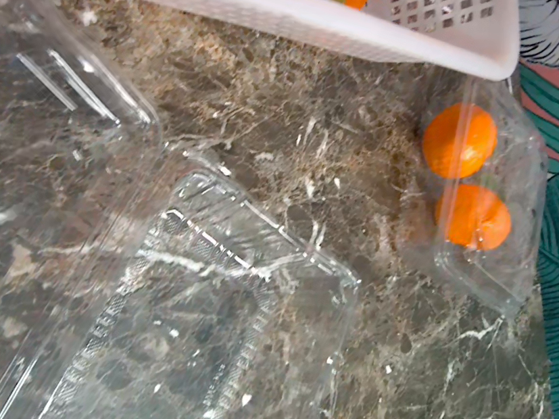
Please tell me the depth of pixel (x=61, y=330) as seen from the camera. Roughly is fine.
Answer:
23 cm.
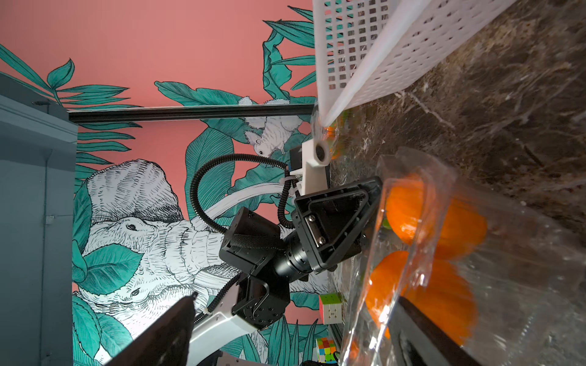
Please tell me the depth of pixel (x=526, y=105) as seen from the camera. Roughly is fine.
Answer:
14 cm.
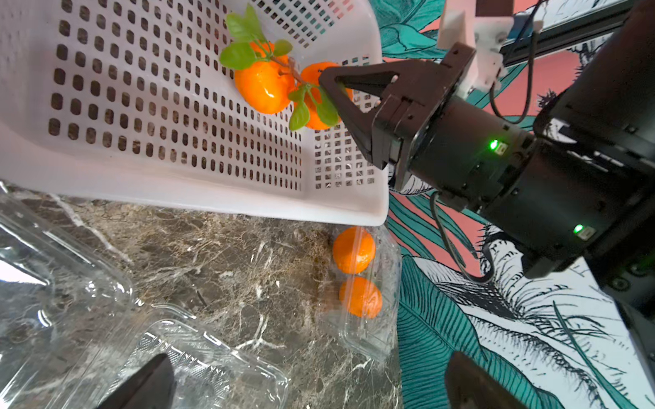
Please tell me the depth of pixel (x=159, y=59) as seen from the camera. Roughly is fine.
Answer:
22 cm.
